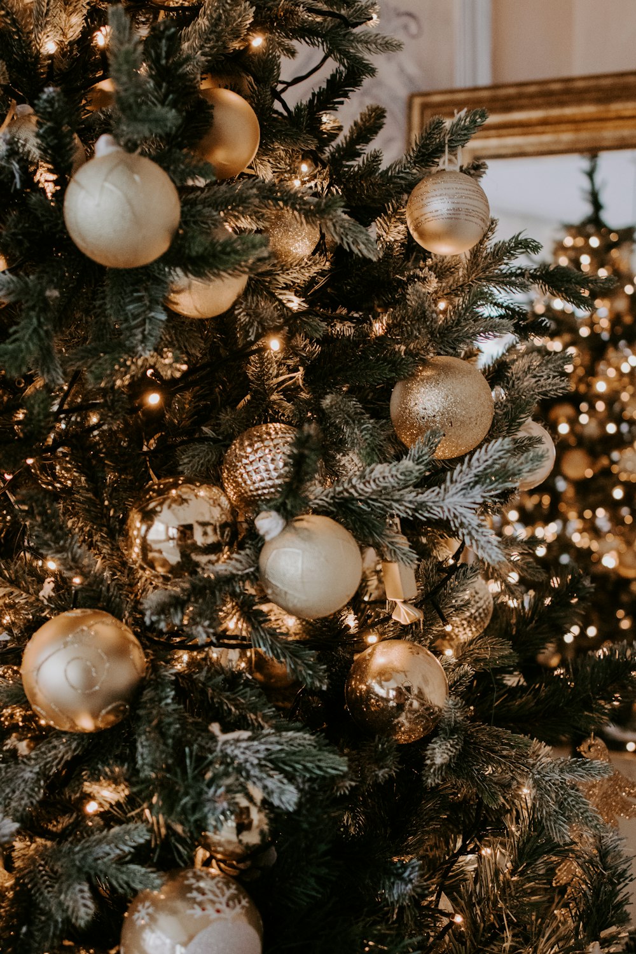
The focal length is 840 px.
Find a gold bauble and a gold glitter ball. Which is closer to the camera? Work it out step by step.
Gold bauble: at (121, 208), depth ~ 50.4 cm
Gold glitter ball: at (443, 406), depth ~ 67.3 cm
Comparison: 50.4 < 67.3
Answer: gold bauble
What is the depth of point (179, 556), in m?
0.60
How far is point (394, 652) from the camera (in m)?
0.68
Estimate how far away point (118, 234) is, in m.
0.51
